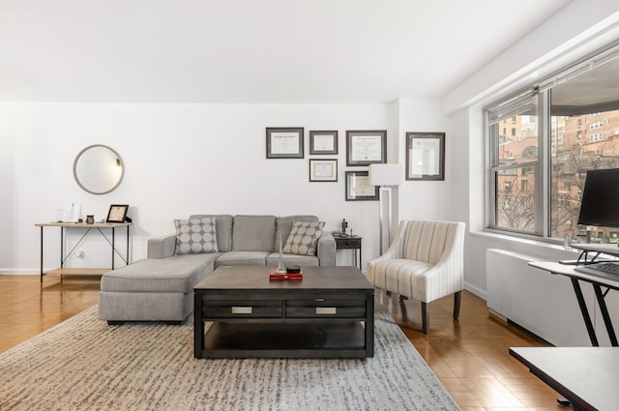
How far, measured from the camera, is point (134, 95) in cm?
446

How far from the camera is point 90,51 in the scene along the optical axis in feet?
10.5

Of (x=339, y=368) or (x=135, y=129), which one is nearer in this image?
(x=339, y=368)

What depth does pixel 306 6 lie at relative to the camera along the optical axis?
7.92ft

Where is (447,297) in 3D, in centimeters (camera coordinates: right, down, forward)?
(158, 105, 395)

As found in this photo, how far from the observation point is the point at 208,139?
189 inches

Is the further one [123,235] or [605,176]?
[123,235]

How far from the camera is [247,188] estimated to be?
15.8ft

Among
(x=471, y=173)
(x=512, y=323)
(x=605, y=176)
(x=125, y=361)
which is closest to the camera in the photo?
(x=605, y=176)

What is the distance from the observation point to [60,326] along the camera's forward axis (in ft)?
9.76

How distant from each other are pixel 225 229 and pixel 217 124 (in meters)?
1.50

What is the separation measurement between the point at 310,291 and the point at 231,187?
2.83 metres

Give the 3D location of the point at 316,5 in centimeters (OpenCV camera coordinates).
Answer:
(5, -139, 240)

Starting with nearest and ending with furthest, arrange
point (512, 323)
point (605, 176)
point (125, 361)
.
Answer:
point (605, 176), point (125, 361), point (512, 323)

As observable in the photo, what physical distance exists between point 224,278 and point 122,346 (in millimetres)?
908

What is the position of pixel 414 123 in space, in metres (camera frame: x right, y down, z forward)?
(1.41, -1.11, 4.64)

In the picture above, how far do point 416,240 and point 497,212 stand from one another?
1.16 metres

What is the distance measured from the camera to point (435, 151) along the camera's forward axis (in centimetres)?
466

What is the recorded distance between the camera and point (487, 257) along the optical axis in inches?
134

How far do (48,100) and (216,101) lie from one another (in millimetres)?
2305

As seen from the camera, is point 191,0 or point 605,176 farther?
point 191,0

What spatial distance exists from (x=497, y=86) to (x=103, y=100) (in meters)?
4.84

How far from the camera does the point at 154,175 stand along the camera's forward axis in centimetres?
481
